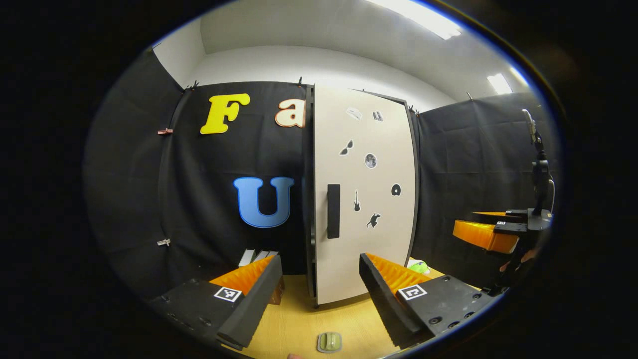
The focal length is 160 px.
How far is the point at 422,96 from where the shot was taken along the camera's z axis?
107.5 cm

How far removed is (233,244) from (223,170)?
45.6cm

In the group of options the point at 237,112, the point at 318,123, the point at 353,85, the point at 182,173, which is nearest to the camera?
the point at 318,123

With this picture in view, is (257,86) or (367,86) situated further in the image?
(367,86)

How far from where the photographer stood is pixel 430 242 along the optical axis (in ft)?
3.310

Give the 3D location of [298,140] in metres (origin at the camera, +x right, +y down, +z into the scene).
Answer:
(-0.106, -0.266, 0.865)

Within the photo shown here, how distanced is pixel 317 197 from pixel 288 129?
631 millimetres

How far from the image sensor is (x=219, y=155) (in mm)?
719

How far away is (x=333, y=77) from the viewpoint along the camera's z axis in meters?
0.966

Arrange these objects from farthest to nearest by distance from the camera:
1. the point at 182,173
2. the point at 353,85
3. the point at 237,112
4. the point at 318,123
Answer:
the point at 353,85, the point at 237,112, the point at 182,173, the point at 318,123

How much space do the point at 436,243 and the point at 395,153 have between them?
119.5 centimetres

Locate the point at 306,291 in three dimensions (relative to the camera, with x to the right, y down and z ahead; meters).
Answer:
(-0.051, 0.584, 0.587)

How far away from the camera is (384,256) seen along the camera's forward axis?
431 millimetres

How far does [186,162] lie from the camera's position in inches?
24.86

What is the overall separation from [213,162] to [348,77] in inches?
46.39

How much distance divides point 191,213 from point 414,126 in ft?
5.414

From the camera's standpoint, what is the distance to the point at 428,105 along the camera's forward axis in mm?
1077

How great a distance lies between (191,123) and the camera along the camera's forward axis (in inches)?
25.43

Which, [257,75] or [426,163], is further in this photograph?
[426,163]

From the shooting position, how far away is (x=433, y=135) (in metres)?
1.005

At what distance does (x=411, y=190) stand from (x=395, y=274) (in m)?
0.443

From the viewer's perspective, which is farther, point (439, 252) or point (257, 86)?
point (439, 252)

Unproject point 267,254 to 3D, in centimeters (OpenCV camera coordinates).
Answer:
(-20.8, 33.6, 57.6)
